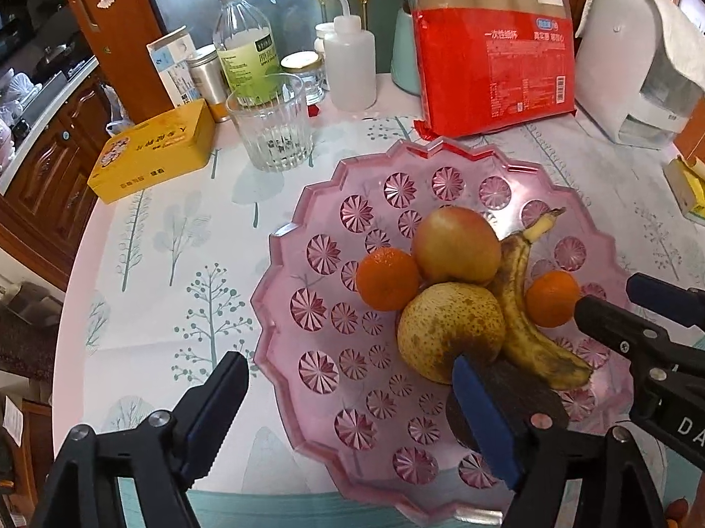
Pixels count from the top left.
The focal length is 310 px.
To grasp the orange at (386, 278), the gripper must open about 4.4 cm.
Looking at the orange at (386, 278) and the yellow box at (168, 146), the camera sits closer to the orange.
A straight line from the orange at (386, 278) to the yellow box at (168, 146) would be 30.1 cm long.
